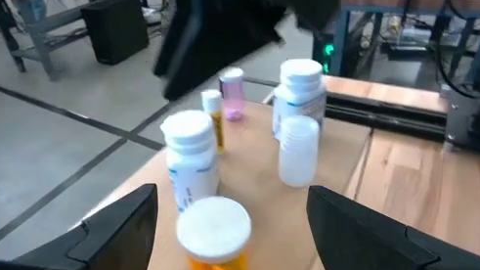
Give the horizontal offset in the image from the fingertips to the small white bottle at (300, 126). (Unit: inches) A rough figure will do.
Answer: It comes to 3in to the right.
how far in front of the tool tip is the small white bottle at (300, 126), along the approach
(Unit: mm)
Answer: That'd be 167mm.
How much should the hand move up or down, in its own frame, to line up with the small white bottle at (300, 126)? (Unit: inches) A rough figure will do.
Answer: You'd move 1in down.
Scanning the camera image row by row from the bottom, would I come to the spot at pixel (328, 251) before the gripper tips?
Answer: Yep.
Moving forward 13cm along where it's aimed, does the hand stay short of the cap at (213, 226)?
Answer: nope
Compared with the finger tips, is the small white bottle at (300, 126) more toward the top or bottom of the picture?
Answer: The small white bottle at (300, 126) is nearer the top of the picture than the finger tips.
